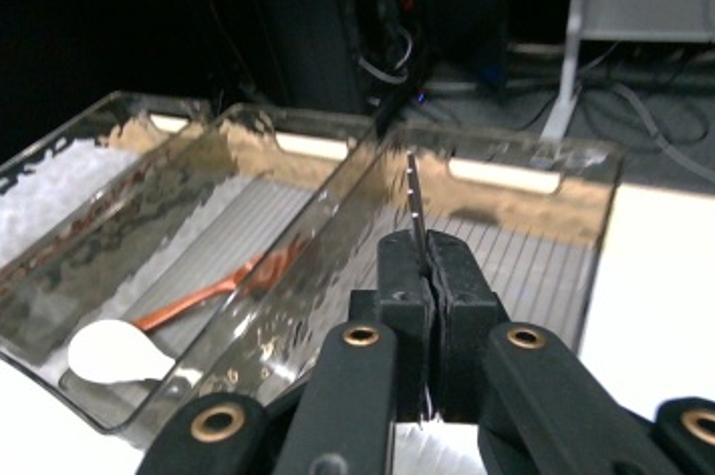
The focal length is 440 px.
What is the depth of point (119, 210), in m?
0.33
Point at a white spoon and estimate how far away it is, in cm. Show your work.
Pixel: (115, 357)
Endpoints: (69, 352), (160, 352)
Size in the image = 160 − 69 = 91 px
True size ≈ 6.2 cm
Distance = focal length × true size ÷ size in the image = 440 × 6.2 ÷ 91 = 30.0 cm
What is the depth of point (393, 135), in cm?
32.7
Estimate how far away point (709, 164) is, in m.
1.25
